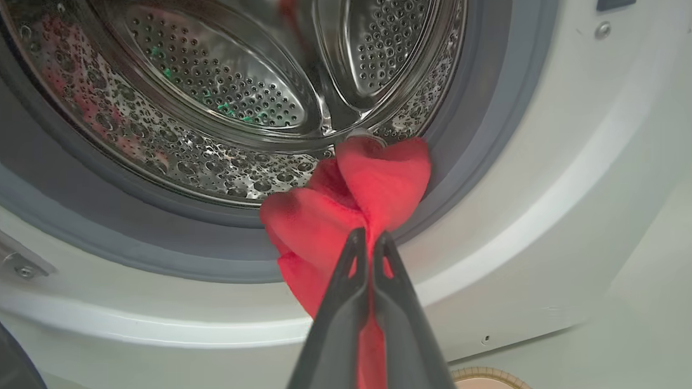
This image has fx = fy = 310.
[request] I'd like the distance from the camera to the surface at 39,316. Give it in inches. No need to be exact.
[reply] Maybe 9 in.
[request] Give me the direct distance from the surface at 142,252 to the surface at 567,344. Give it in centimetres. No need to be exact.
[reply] I'd say 57 cm.
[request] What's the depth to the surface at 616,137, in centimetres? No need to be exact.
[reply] It's 17 cm away.
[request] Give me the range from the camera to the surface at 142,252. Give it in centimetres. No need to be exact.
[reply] Approximately 22 cm.
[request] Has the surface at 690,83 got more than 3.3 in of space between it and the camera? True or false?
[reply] True
